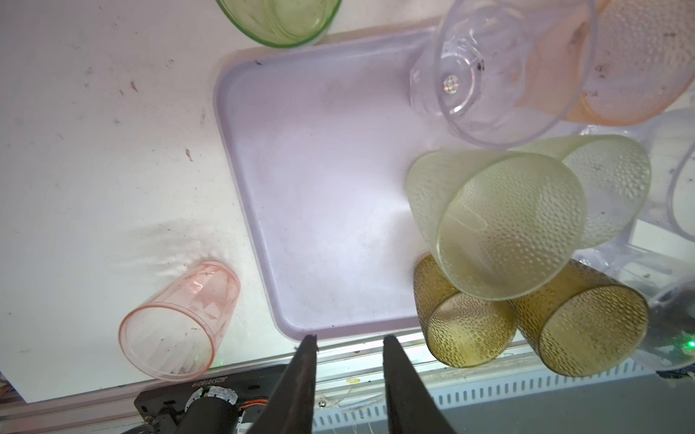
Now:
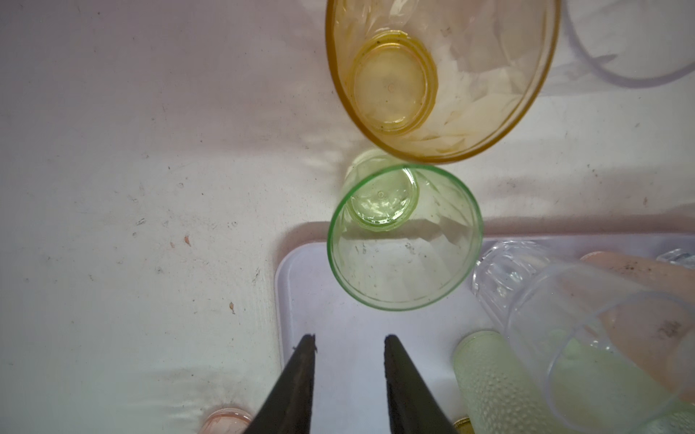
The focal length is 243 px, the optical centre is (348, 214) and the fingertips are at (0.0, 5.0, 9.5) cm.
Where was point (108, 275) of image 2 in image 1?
[73, 132]
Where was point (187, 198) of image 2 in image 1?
[123, 39]
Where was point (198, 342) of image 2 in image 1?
[167, 194]
